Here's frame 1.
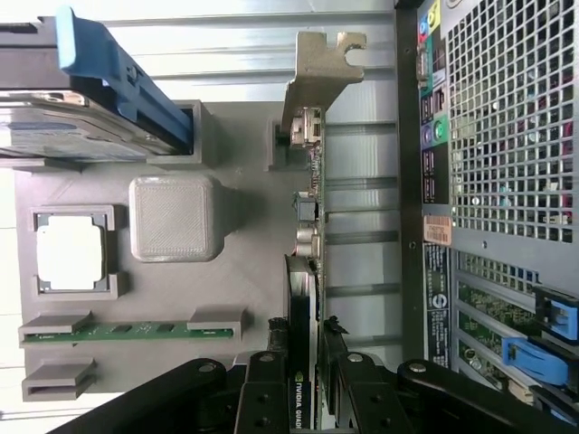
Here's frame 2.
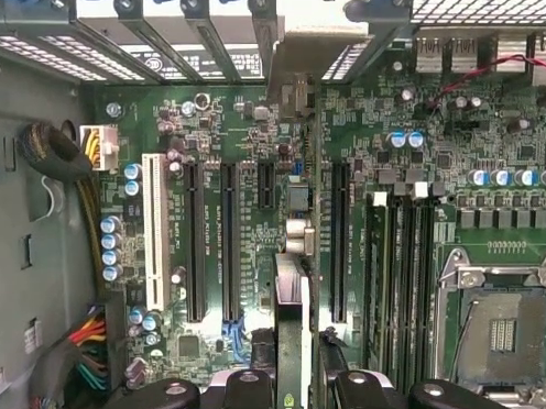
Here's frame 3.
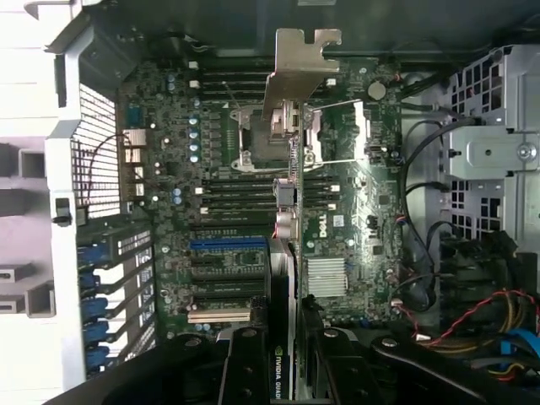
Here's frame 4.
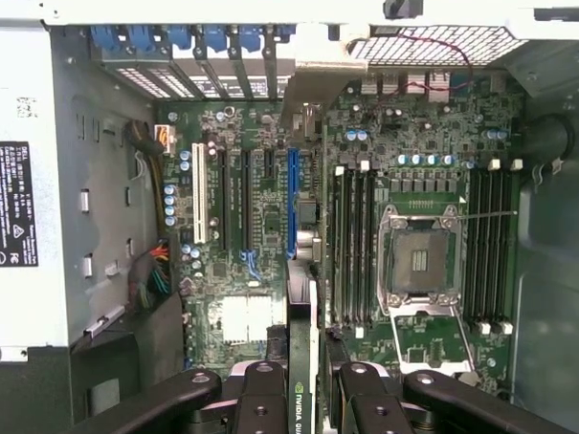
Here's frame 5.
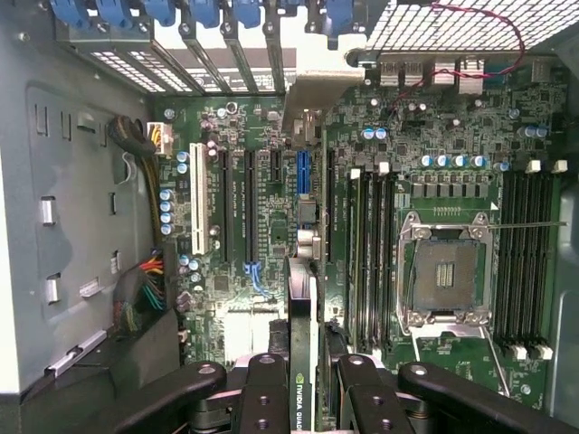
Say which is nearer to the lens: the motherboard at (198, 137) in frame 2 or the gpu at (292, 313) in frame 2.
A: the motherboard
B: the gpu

B

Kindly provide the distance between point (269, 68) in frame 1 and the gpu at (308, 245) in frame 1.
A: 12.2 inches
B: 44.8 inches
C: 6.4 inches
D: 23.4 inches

C

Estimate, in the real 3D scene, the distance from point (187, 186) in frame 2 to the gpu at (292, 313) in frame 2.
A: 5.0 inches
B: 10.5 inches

A

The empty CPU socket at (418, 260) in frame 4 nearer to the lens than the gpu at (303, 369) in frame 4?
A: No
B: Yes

A

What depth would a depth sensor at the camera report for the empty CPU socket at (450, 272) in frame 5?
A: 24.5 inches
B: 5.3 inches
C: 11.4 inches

C

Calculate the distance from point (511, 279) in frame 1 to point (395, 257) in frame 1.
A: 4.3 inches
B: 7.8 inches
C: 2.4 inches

A

